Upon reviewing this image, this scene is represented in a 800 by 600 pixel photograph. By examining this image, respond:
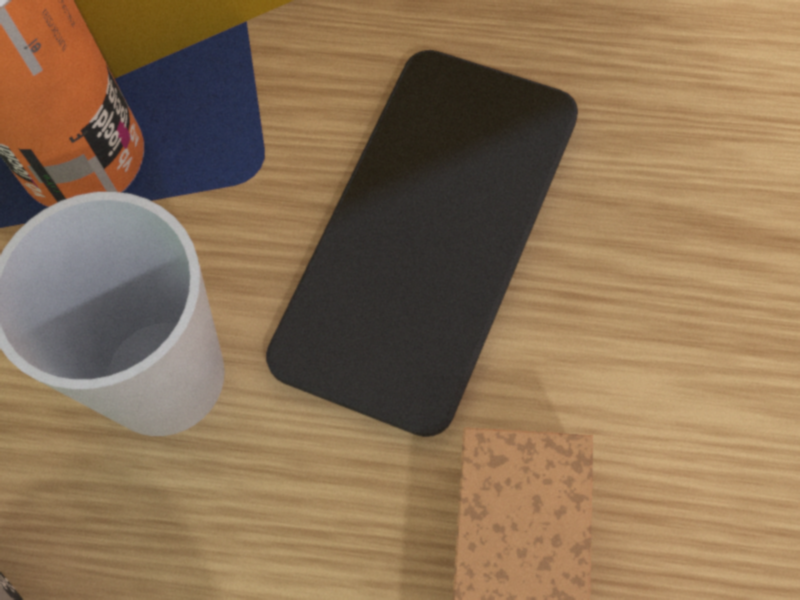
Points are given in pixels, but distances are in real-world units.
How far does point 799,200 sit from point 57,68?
28.5cm

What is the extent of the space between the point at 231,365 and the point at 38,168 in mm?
104

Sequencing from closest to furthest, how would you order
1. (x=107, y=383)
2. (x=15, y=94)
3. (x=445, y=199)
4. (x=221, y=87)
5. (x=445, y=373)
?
1. (x=107, y=383)
2. (x=15, y=94)
3. (x=445, y=373)
4. (x=445, y=199)
5. (x=221, y=87)

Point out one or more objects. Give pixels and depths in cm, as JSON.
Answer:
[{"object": "phone", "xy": [423, 243], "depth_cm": 45.3}]

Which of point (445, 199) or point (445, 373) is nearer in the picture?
point (445, 373)

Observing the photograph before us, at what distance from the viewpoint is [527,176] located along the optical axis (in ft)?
1.51

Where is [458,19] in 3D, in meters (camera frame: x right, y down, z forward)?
(0.025, -0.122, 0.502)

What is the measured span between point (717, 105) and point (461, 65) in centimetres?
10.7

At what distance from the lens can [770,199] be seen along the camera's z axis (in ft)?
1.51

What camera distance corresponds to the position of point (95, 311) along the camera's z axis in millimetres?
426

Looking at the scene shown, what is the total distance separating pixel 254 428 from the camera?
0.44 m

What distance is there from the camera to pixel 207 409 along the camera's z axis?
437 mm

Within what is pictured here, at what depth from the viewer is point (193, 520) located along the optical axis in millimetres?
425

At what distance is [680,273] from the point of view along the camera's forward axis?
1.478 feet

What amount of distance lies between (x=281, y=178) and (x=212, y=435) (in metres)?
0.11

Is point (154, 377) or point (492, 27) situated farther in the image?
point (492, 27)

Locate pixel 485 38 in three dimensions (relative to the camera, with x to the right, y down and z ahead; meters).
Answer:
(0.037, -0.112, 0.498)

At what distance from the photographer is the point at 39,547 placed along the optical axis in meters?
0.42
